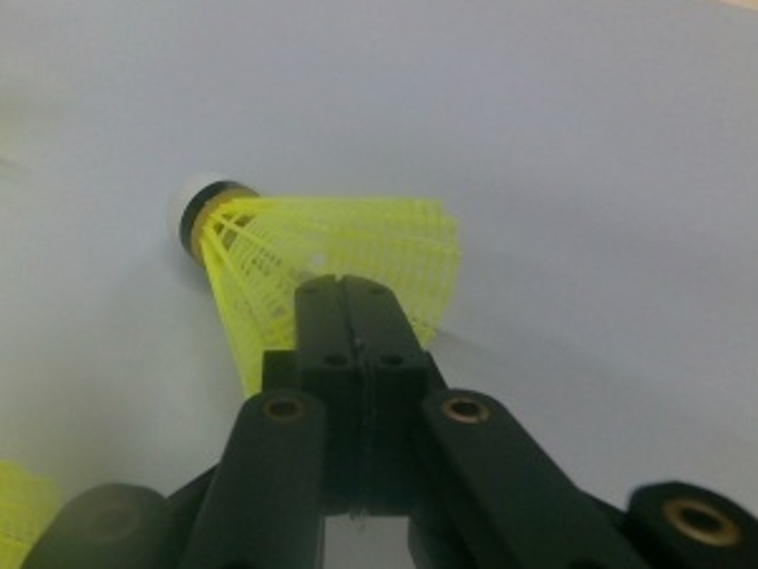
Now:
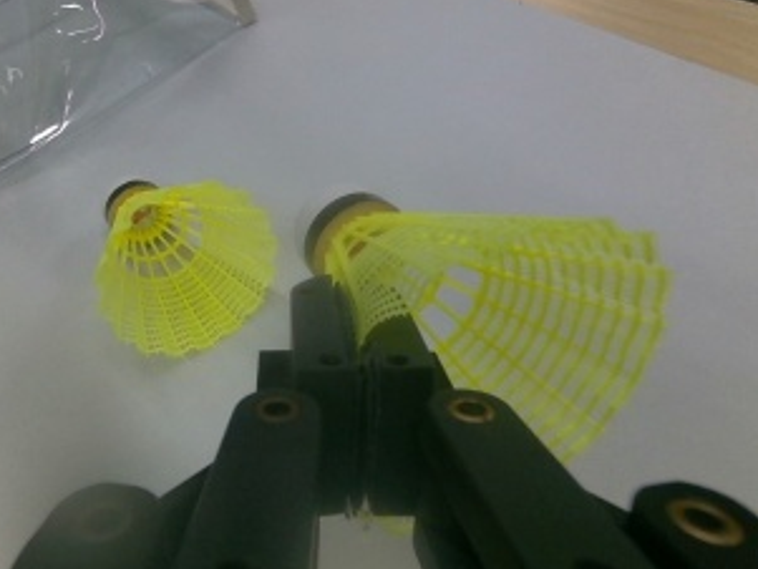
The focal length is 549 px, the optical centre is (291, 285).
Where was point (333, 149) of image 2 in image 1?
[60, 17]
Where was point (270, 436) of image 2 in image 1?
on the gripper
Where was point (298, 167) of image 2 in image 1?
[21, 37]
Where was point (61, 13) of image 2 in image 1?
out of view
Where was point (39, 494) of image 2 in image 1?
out of view
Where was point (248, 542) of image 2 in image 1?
on the gripper
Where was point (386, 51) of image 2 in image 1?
out of view
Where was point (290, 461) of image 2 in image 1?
on the gripper
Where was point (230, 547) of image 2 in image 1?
on the gripper
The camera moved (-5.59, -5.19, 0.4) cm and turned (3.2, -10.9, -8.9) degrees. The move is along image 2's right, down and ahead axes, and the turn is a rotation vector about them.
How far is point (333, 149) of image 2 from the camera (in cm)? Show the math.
Same point in image 1: (60, 17)
Lens distortion: small
With the camera's turn undone = (60, 17) rotated by (-3.2, 10.9, 8.9) degrees = (217, 44)
Parallax in x = 217 - 333 = -116 px
Pixels from centre = 217 - 291 = -74 px
Depth = (focal length * move right - pixels from centre * move ahead) / parallax = (549 * (-5.59) - (-74) * 0.4) / (-116) = (-3068.91 - (-29.6)) / (-116) = -3039.31 / (-116) = 26.2 cm
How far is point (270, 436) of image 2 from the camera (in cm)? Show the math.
Same point in image 1: it moves with the camera, so can't triangulate
Estimated depth: about 6.6 cm
